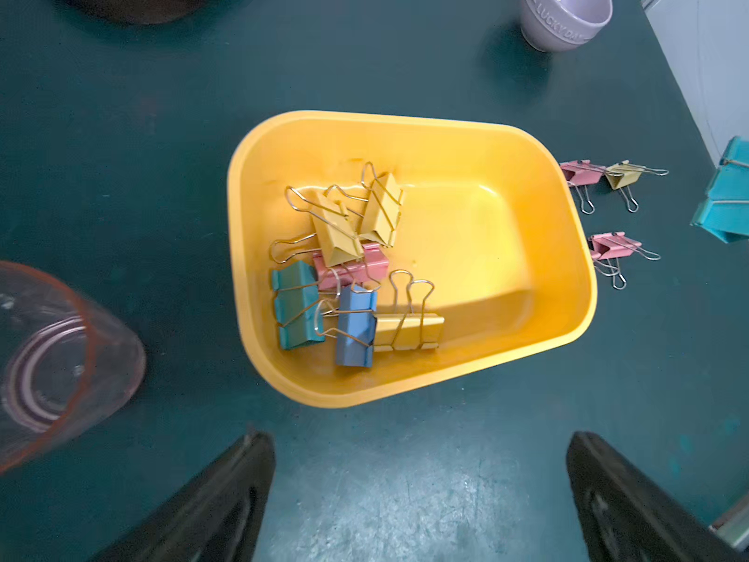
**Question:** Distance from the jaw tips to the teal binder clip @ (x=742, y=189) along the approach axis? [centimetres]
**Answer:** approximately 11 centimetres

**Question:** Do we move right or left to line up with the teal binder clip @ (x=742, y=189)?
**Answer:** right

